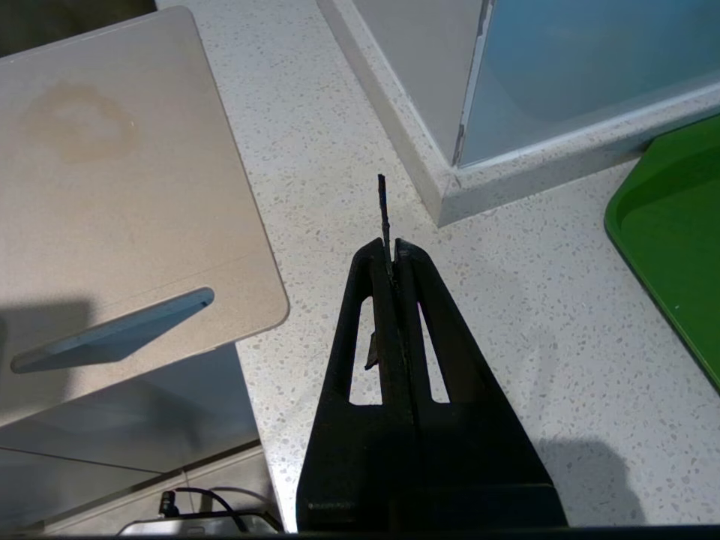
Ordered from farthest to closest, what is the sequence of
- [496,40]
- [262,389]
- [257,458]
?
[257,458], [262,389], [496,40]

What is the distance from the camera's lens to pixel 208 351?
1.122 ft

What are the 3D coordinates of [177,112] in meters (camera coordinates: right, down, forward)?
(-0.169, -0.145, 0.439)

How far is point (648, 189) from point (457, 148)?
0.165 meters

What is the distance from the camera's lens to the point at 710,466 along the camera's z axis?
0.302 metres

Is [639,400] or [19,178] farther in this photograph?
[19,178]

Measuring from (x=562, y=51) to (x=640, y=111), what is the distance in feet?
0.422

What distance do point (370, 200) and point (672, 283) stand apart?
0.233 m

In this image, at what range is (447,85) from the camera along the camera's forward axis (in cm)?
31.5

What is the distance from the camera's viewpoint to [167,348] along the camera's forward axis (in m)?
0.341

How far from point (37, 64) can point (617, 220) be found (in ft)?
1.820

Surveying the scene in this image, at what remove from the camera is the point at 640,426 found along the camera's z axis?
31.4cm

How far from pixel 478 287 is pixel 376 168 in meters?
0.133

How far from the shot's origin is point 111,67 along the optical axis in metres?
0.466

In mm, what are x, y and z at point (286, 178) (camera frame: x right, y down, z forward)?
(-63, -78, 407)

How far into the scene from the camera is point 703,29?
1.048ft

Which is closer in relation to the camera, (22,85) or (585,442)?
(585,442)

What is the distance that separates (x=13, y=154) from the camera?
41.6 cm

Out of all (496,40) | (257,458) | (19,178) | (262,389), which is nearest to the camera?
(496,40)

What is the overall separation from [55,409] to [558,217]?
399mm

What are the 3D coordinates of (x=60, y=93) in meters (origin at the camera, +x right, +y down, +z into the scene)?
(-0.288, -0.170, 0.451)

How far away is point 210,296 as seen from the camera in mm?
357

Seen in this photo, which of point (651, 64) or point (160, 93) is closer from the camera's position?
point (651, 64)
